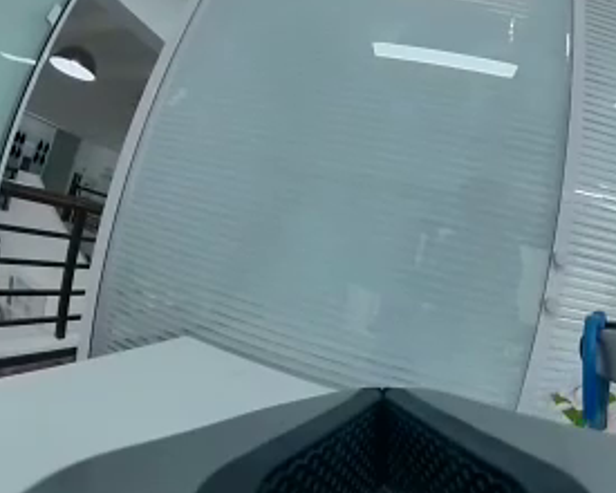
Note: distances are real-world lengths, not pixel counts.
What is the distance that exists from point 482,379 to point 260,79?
927mm

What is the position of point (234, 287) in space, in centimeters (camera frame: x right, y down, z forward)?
(-18.1, 10.1, 84.5)

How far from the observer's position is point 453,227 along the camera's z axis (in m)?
0.679

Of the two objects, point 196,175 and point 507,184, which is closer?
point 507,184

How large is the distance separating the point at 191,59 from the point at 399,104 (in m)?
0.663

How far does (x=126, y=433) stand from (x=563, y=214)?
858mm

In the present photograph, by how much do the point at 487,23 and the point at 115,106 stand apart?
4558mm

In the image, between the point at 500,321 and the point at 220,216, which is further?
the point at 220,216

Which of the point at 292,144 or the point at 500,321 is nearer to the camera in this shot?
the point at 500,321

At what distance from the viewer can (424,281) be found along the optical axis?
693 mm

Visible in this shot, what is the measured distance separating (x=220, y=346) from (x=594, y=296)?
0.883 metres

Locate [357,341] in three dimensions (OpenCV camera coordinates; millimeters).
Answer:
(103, 212, 734)

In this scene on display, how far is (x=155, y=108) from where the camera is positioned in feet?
3.228

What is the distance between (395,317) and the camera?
70.9cm

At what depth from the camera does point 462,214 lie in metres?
0.674

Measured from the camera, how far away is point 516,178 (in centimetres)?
63.7

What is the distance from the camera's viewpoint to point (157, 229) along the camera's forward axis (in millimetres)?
938

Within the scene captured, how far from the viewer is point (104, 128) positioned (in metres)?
4.040

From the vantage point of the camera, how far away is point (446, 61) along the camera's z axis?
70.9cm

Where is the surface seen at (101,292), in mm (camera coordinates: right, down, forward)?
(-623, 141, 996)

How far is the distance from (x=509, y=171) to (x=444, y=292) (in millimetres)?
310

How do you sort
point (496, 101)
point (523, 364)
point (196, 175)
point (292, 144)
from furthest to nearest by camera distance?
1. point (196, 175)
2. point (292, 144)
3. point (496, 101)
4. point (523, 364)

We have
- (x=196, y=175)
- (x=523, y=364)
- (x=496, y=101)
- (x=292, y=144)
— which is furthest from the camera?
(x=196, y=175)
